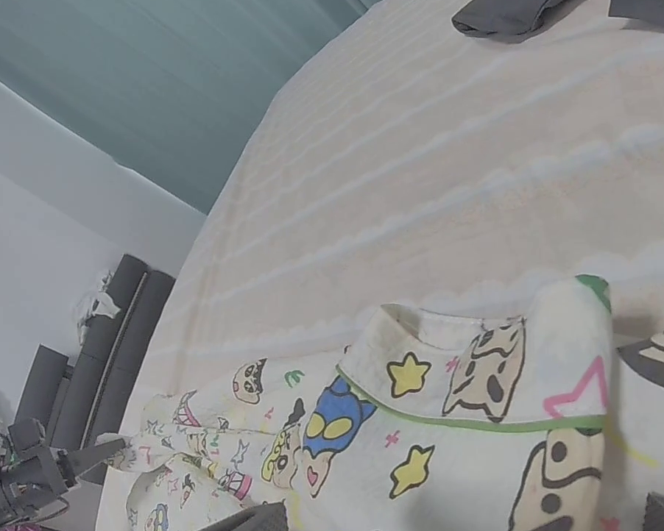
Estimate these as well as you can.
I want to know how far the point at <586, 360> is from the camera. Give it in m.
Roughly 0.079 metres from the viewpoint.

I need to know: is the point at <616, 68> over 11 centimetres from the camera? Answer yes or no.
yes

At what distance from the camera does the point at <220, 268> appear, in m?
About 0.614 metres from the camera.

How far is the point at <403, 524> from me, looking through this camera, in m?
I'd say 0.109 metres.

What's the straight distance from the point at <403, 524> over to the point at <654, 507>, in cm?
The distance is about 8.0 centimetres.

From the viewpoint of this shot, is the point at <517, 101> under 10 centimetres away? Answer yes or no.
no

